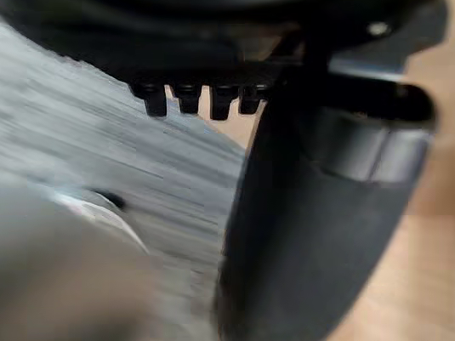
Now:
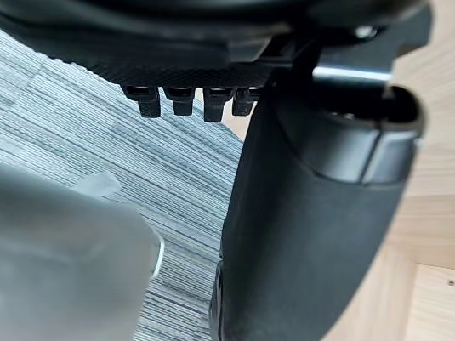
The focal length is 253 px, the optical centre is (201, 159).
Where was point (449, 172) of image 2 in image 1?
hidden
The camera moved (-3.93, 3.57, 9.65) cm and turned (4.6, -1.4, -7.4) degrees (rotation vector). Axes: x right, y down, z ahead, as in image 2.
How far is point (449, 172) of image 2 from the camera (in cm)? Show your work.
Match in image 1: hidden, so can't triangulate
Depth: about 30.9 cm
